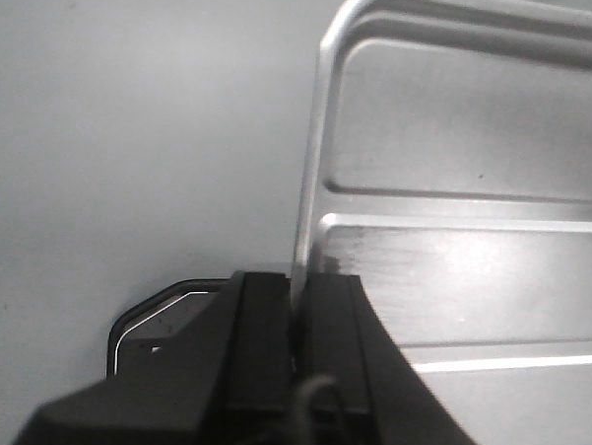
please estimate depth for the surface at (517, 306)
(in inches) Format: JSON
=> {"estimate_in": 7.4}
Depth of the surface at (576, 353) from the viewer in inches? Format: JSON
=> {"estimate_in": 7.9}
How far back from the lens is the tray at (475, 185) in inches? Format: JSON
=> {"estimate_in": 6.7}
Who's farther from the camera here, the surface at (280, 269) or the surface at (511, 166)? Format: JSON
=> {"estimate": "surface at (280, 269)"}
